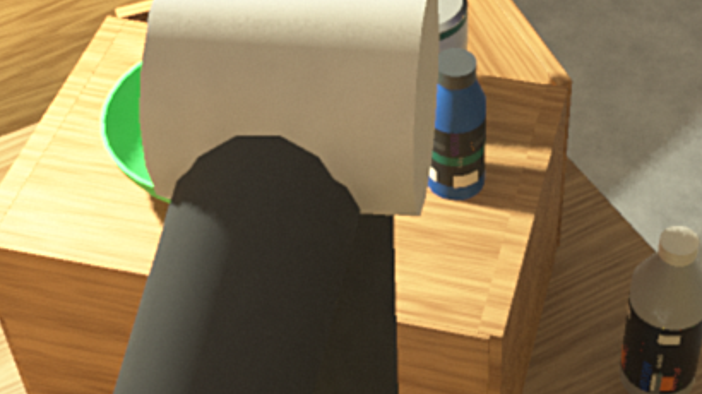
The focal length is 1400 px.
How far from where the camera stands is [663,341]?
1.100m

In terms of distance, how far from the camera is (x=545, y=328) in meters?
1.224

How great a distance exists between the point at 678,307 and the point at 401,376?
228 mm

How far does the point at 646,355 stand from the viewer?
112.1 cm

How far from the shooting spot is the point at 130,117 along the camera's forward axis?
108.2 cm

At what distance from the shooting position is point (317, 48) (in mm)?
559

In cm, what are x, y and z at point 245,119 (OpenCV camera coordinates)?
(-4.2, -3.1, 56.3)

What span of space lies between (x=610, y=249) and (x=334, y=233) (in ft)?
2.473

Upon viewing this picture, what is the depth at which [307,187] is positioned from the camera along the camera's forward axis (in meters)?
0.563

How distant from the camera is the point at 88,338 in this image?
1.099m

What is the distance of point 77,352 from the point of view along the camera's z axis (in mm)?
1118

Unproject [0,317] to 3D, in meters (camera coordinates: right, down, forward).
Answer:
(-0.275, 0.095, 1.119)

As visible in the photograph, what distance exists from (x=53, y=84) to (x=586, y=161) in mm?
1293

